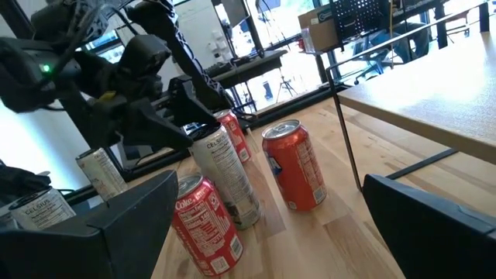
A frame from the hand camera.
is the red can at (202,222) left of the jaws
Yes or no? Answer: yes
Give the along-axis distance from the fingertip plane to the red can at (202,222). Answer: 14 centimeters ahead.
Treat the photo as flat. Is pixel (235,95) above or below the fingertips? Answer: Pixel (235,95) appears above the fingertips in the photo.
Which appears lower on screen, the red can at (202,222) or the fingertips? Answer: The red can at (202,222) is lower in the picture.
